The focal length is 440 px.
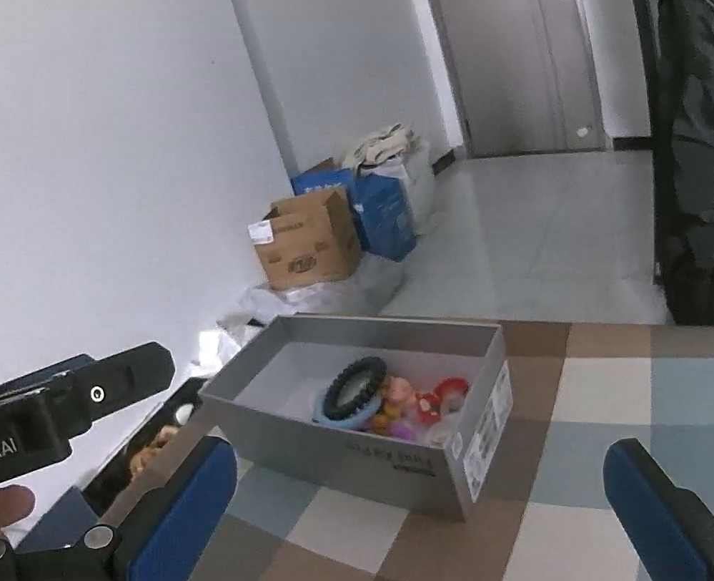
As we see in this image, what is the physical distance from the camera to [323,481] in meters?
0.25

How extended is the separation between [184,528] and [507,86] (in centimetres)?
257.0

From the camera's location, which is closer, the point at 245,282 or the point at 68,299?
the point at 68,299

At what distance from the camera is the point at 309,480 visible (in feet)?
0.86

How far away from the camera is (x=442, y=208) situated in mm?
1888

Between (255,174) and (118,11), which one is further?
(255,174)

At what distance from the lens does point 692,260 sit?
37.5 centimetres

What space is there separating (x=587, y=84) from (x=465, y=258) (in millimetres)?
1404

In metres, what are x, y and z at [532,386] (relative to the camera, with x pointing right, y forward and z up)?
(0.117, 0.276, -0.064)

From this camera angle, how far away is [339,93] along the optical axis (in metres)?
1.67

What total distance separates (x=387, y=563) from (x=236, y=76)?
1365 mm

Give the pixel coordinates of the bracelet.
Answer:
(355, 385)

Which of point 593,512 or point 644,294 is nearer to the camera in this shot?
point 593,512

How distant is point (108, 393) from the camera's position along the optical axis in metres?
0.13

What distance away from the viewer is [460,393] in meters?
0.27

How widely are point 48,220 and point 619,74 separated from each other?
245.9 centimetres

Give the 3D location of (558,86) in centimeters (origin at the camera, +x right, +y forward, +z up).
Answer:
(104.6, 202.3, 112.4)

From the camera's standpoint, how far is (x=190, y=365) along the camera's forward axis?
1.15 m
